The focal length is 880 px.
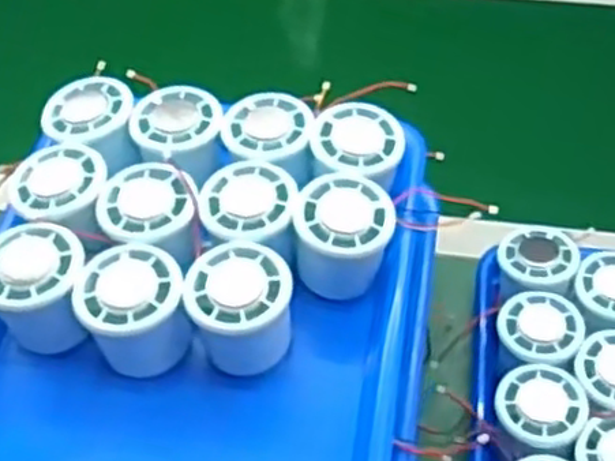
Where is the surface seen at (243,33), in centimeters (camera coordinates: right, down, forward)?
(-8.2, -25.4, 113.1)

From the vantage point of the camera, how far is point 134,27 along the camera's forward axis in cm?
115.0

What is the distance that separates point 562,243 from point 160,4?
27.38 inches

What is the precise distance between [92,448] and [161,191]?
0.15 m

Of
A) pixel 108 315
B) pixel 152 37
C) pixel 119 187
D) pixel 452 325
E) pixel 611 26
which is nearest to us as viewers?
pixel 108 315

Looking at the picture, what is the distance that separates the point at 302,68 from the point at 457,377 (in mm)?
603

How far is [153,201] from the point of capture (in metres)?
0.52

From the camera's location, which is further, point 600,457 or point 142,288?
point 600,457

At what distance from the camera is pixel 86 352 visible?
20.35 inches

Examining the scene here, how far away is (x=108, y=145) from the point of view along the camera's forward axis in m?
0.55

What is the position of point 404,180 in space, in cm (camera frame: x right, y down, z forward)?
(6.2, -3.2, 55.4)

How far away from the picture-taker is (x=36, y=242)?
504 millimetres

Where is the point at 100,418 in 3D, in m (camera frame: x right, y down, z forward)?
(-0.116, 0.105, 0.509)

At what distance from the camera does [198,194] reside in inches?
20.34

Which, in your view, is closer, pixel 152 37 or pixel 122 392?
pixel 122 392

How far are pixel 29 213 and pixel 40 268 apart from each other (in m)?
0.04

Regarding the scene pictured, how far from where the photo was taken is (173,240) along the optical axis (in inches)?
19.77

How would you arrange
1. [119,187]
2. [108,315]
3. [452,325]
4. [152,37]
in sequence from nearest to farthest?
[108,315]
[119,187]
[452,325]
[152,37]

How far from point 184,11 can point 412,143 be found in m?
0.66

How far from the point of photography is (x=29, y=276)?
0.49m

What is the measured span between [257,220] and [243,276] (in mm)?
38

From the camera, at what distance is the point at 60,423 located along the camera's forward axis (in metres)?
0.51

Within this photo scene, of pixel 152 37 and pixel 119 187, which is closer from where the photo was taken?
pixel 119 187
